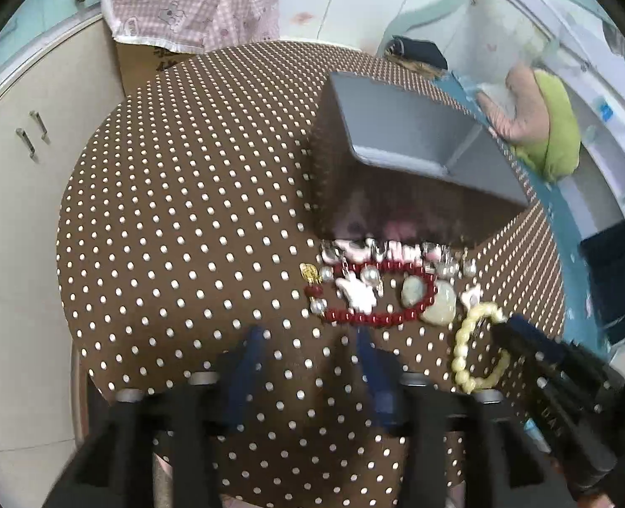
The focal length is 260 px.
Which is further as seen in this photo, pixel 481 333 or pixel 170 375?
pixel 481 333

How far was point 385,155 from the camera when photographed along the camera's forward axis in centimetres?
21.5

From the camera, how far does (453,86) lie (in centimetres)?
122.1

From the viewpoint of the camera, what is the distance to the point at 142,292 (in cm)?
12.4

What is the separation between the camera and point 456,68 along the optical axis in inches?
50.18

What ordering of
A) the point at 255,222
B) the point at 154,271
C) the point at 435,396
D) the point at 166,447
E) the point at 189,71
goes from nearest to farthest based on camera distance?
the point at 435,396
the point at 166,447
the point at 154,271
the point at 255,222
the point at 189,71

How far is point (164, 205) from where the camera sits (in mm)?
151

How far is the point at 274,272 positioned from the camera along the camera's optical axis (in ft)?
0.487

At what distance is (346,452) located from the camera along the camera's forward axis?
0.361ft

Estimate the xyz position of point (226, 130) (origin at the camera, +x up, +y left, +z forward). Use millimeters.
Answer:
(105, 73, 194)

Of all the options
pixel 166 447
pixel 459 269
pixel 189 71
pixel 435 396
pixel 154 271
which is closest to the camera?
pixel 435 396

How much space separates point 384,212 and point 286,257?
62 millimetres

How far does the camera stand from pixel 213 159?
17.6cm

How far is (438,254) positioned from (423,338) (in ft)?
0.198

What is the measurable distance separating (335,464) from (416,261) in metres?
0.138

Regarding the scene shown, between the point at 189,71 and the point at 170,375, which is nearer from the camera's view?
the point at 170,375

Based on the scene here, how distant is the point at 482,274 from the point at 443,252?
48 mm

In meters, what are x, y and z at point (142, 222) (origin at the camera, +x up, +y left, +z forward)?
(0.022, 0.110, 0.142)

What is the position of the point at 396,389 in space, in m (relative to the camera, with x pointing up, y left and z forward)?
(-0.044, -0.028, 0.074)

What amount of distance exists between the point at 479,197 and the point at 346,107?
0.115 metres

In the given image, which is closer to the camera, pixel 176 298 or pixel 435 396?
pixel 435 396

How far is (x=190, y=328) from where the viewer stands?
124 millimetres

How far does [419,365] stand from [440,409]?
8.8 centimetres
